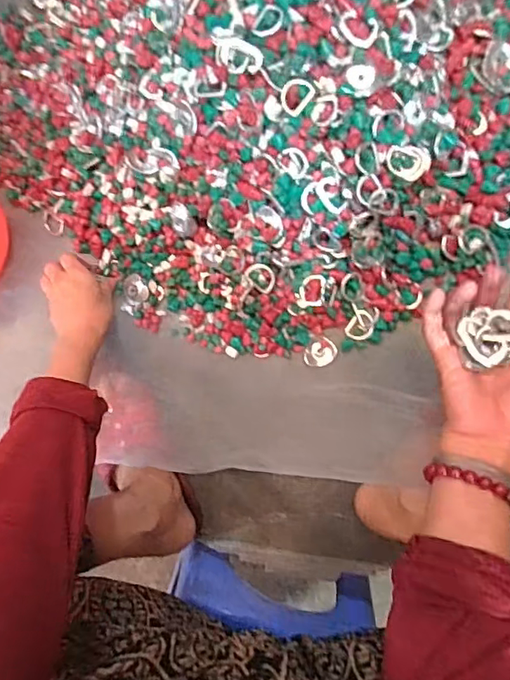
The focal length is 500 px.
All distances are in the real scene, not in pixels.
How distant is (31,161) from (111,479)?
391 mm

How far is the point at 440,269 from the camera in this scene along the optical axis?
583 mm

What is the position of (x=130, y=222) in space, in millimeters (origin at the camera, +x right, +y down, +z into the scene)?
(-144, -135, 565)

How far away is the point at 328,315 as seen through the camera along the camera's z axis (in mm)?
587

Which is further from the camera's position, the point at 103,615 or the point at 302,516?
the point at 302,516

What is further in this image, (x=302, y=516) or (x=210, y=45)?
(x=302, y=516)

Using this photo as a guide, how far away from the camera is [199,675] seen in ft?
1.30

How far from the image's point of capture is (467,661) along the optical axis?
1.024 feet

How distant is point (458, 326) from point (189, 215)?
29.7cm

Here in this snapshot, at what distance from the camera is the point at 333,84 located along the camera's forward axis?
1.664 feet

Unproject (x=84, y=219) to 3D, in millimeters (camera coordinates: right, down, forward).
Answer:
(-204, -145, 579)

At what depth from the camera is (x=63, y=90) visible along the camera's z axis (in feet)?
1.80

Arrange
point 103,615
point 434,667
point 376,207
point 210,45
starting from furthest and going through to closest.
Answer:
point 376,207, point 210,45, point 103,615, point 434,667

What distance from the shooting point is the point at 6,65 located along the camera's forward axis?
0.58 metres

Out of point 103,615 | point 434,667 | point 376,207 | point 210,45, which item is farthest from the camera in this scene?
point 376,207

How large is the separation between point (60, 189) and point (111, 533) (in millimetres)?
390

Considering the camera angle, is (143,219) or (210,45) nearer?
(210,45)

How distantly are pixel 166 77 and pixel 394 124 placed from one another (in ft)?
0.79

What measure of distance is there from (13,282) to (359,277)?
16.45 inches

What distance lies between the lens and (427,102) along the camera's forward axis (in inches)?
21.20

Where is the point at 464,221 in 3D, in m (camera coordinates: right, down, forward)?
(0.217, -0.126, 0.565)

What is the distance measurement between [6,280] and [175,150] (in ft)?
0.89

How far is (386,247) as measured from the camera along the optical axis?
0.58m
